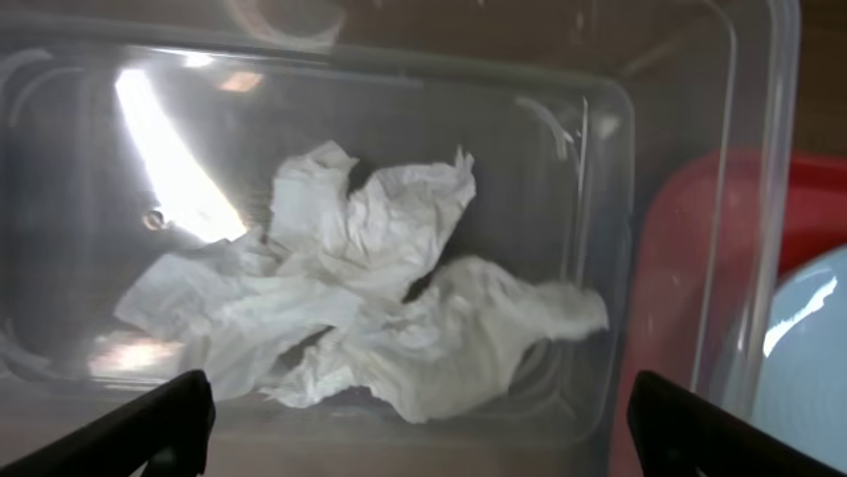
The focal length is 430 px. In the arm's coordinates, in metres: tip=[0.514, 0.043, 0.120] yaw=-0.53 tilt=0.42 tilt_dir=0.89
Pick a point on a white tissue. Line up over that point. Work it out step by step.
White tissue: pixel (430, 351)
Going straight down, the gripper lands at: (406, 311)
Offset right in the image ≈ 0.011 m
Offset up in the image ≈ -0.019 m
Image right, in the arm's axes = (cos(yaw), sin(yaw)) = (cos(-0.53), sin(-0.53)) = (0.863, -0.506)
Image up, in the arm's axes = (-sin(yaw), cos(yaw)) = (0.506, 0.863)
Move = offset right * image right + offset up * image up = 0.011 * (0.863, -0.506) + (-0.019) * (0.506, 0.863) = (0.000, -0.022) m
New position = tip + move = (0.514, 0.043) + (0.000, -0.022) = (0.514, 0.021) m
Distance to move = sqrt(0.000^2 + (-0.022)^2) = 0.022 m
Lined up before moving (within 0.02 m)? 0.022 >= 0.02, so no
